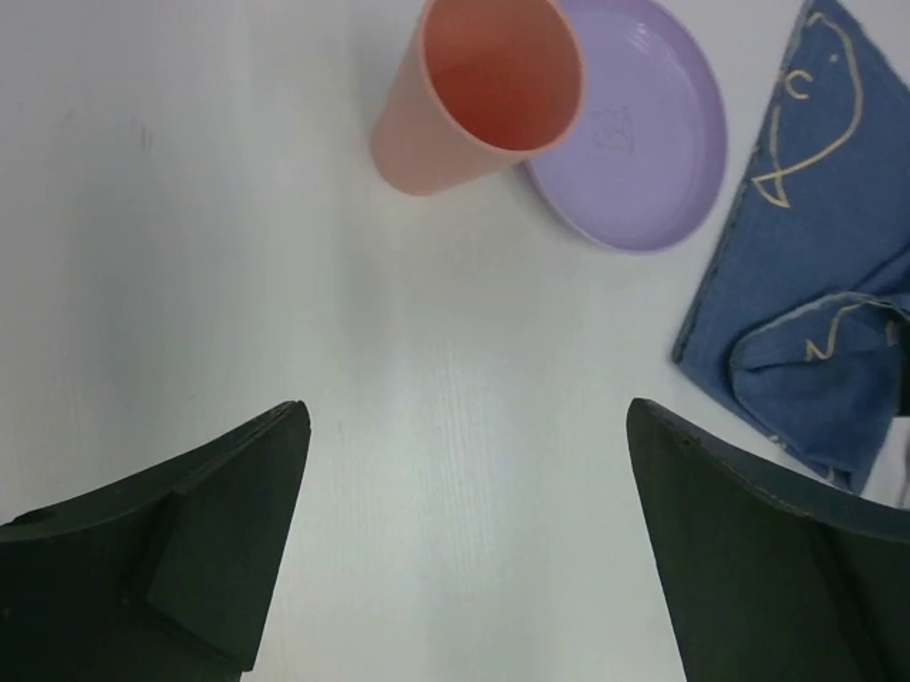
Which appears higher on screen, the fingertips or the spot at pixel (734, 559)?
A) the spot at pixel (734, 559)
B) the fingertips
B
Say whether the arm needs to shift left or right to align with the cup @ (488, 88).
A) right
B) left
A
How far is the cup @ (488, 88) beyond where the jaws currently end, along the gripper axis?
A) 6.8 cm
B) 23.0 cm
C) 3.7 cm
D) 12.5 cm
B
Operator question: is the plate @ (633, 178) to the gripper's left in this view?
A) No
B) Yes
A
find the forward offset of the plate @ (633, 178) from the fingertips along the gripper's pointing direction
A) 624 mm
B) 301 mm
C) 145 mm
B
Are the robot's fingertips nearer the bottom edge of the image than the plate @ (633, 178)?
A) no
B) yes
B
